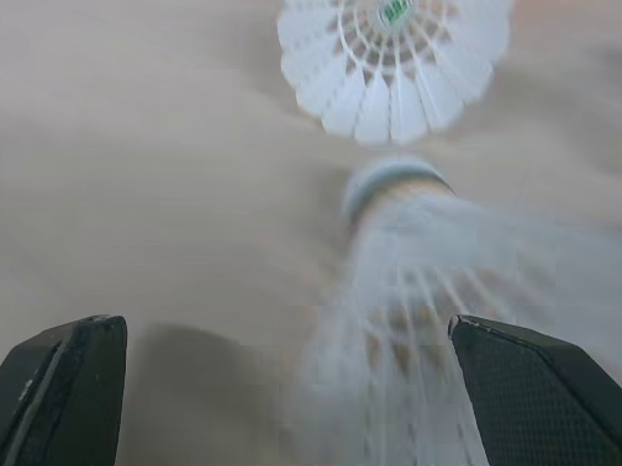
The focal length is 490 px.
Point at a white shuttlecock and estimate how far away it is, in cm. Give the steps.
Position in the image: (385, 64)
Endpoints: (281, 67), (491, 67)
Span in the image = 491 - 281 = 210 px
Physical span ≈ 6.9 cm
Distance from the camera = focal length · physical span / span in the image = 490 · 6.9 / 210 = 16.1 cm
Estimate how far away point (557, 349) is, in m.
0.073
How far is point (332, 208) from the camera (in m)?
0.132
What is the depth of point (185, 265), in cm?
11.3
